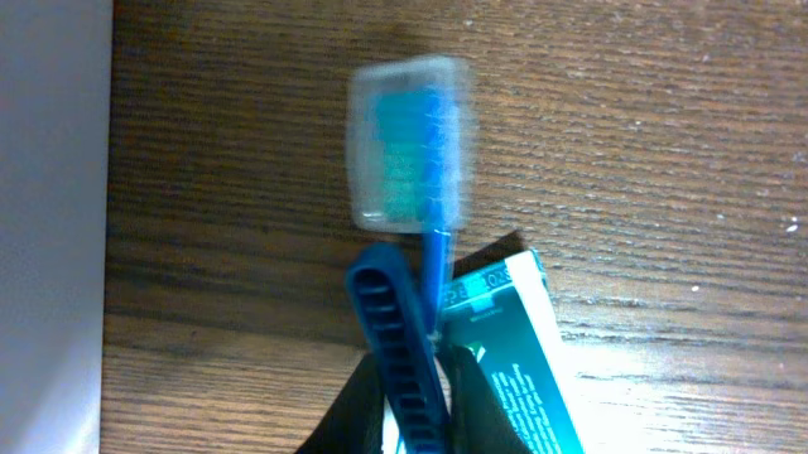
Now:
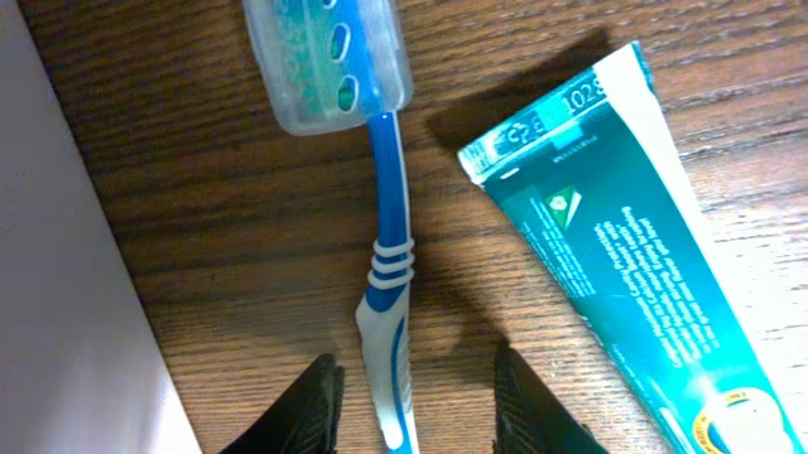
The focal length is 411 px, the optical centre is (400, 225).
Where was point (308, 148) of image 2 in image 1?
[327, 251]
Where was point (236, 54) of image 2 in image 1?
[294, 162]
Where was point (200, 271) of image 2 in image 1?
[181, 326]
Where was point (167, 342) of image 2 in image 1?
[112, 385]
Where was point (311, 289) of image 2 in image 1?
[284, 367]
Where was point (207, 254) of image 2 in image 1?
[196, 312]
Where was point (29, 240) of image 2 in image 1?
[50, 270]
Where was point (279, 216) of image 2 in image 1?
[279, 297]
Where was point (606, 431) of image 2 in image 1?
out of view
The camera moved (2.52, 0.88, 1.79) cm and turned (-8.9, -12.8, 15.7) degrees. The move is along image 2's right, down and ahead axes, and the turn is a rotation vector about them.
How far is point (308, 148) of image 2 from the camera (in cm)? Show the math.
In image 1: (327, 251)
Lens distortion: small
With the camera's turn undone = (327, 251) rotated by (8.9, 12.8, -15.7) degrees = (420, 194)
Parallax in x = 420 − 308 = 112 px
Pixels from centre = 420 − 400 = 20 px
Depth = (focal length × move right − pixels from centre × move ahead) ÷ parallax = (411 × 2.52 − 20 × 1.79) ÷ 112 = (1035.72 − 35.8) ÷ 112 = 999.92 ÷ 112 = 8.9 cm
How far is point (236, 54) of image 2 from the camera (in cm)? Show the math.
In image 1: (294, 162)
Lens distortion: small
With the camera's turn undone = (294, 162) rotated by (8.9, 12.8, -15.7) degrees = (364, 118)
Parallax in x = 364 − 236 = 128 px
Pixels from centre = 364 − 400 = -36 px
Depth = (focal length × move right − pixels from centre × move ahead) ÷ parallax = (411 × 2.52 − (-36) × 1.79) ÷ 128 = (1035.72 − (-64.44)) ÷ 128 = 1100.16 ÷ 128 = 8.6 cm
